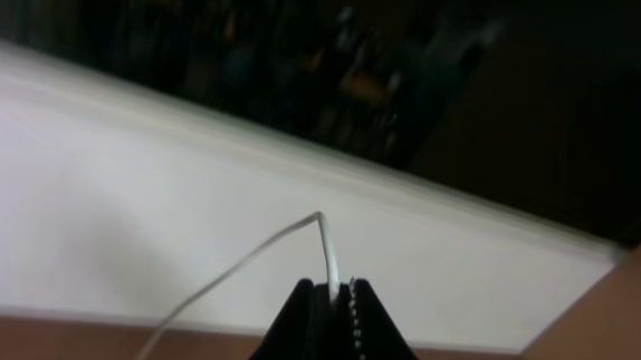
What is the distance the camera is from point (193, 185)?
47.7 centimetres

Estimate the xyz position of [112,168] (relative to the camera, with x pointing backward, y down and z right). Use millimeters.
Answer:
(-443, -14, -250)

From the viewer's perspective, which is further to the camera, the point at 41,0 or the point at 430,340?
the point at 430,340

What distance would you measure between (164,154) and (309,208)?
0.688 ft

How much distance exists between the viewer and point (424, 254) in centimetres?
65.4

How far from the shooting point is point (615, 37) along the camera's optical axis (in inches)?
22.51

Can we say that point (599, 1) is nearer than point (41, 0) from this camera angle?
No

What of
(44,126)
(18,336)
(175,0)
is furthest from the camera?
(18,336)

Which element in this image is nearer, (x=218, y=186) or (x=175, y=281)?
(x=218, y=186)

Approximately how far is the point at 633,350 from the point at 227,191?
3.047 ft

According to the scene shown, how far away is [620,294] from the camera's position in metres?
0.818

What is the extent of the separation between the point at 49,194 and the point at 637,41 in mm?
911

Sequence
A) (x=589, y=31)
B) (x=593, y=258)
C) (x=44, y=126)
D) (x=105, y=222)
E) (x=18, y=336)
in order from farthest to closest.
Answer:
1. (x=593, y=258)
2. (x=589, y=31)
3. (x=18, y=336)
4. (x=105, y=222)
5. (x=44, y=126)

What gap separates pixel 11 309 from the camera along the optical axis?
541 mm

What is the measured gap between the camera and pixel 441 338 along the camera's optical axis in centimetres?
84.8

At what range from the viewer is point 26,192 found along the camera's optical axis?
1.446ft

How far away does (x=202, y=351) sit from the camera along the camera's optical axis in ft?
2.032

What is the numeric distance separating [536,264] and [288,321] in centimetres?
84.6

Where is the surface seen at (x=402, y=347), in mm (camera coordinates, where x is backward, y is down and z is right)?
(-63, 29, 14)

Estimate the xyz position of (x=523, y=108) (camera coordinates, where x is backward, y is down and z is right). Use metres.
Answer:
(-0.612, -0.124, 0.353)

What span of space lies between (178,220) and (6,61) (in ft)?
0.821

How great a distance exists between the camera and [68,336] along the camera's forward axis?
0.550m

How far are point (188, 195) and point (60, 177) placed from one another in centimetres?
14.3
